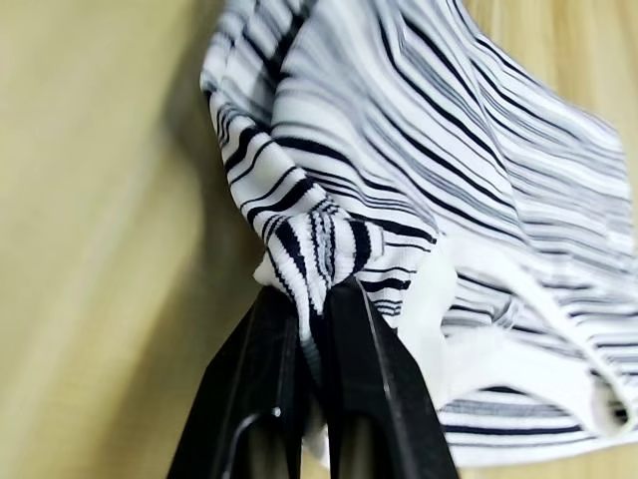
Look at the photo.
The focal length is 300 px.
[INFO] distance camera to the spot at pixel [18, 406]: 3.2 in
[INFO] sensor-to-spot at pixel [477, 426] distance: 5.5 in
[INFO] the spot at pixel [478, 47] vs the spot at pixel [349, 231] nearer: the spot at pixel [349, 231]
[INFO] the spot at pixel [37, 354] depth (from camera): 3.3 in
